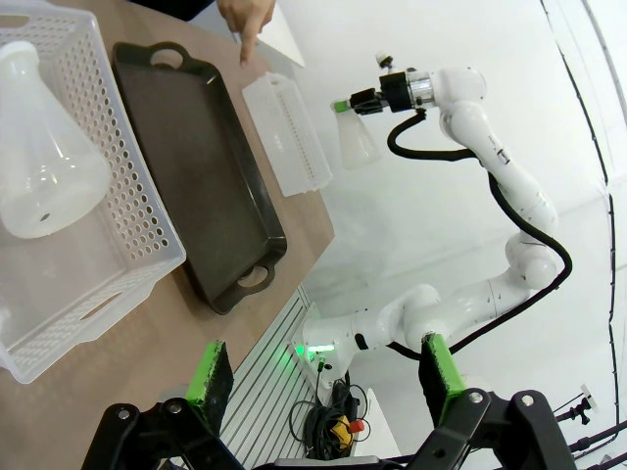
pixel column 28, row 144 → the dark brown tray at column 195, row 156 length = 32.6cm
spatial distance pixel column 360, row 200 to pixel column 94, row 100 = 157.5cm
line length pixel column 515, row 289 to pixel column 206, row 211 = 77.8cm
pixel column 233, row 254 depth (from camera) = 53.8cm
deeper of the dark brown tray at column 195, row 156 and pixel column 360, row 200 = Pixel column 360, row 200
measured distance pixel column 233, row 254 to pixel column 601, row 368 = 242.7cm
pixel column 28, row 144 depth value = 19.5cm
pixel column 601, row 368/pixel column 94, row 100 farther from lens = Pixel column 601, row 368
